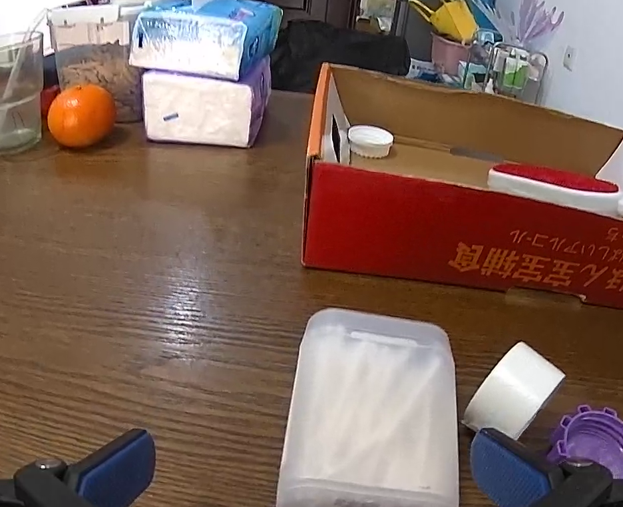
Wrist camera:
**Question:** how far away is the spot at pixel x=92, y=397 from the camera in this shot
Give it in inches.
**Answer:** Roughly 8.0 inches.

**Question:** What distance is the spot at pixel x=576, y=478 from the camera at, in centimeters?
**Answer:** Roughly 8.1 centimeters.

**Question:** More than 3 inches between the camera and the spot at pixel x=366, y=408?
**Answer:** Yes.

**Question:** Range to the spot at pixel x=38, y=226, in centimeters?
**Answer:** Roughly 30.9 centimeters.

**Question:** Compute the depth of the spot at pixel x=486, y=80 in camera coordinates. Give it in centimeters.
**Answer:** Roughly 188.2 centimeters.

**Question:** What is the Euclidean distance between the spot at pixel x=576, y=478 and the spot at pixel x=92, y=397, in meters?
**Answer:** Roughly 0.197 meters.

